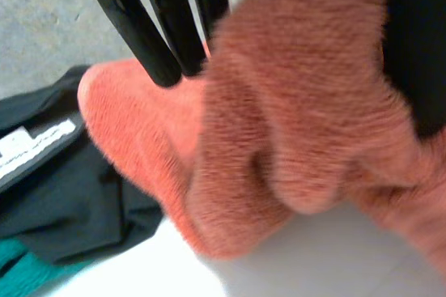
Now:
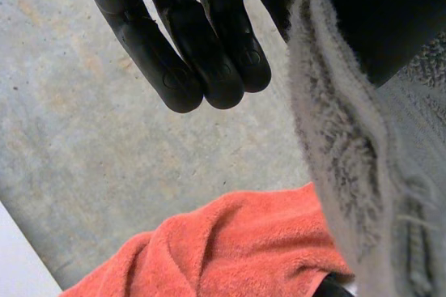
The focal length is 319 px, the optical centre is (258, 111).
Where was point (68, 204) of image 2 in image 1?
out of view
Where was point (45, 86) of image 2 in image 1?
out of view
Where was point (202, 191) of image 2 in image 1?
[92, 39]
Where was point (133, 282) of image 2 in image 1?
out of view
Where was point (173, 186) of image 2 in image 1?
[51, 33]
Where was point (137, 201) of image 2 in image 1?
[1, 51]
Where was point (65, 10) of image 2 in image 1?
out of view
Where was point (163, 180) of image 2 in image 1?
[34, 24]
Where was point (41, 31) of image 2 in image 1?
out of view
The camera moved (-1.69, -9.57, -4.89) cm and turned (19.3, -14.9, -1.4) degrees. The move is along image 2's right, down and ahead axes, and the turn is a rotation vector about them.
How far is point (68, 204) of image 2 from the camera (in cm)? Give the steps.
In image 1: out of view, so can't triangulate
Estimated depth ≈ 59.5 cm
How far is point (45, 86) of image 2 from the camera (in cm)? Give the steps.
In image 1: out of view, so can't triangulate
Estimated depth ≈ 58.8 cm
